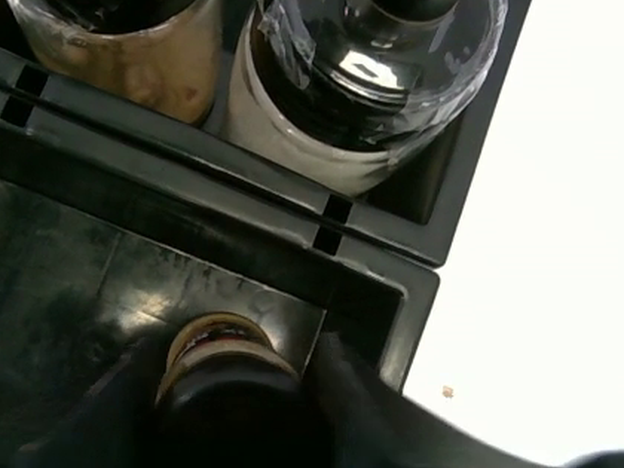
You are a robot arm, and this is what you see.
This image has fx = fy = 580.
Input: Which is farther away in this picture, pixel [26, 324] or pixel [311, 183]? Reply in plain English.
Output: Pixel [26, 324], it's more distant.
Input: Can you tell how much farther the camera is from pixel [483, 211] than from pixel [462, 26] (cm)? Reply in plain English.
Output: Looks like 12.5 cm.
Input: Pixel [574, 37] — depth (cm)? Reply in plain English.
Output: It's about 29.2 cm away.
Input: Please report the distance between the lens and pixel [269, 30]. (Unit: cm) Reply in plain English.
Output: 13.9 cm or so.
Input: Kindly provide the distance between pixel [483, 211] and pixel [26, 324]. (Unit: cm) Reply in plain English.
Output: I'd say 19.6 cm.
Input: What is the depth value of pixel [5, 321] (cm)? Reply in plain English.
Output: Close to 20.7 cm.
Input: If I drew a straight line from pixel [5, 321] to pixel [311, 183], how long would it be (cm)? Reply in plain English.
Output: That's roughly 13.1 cm.
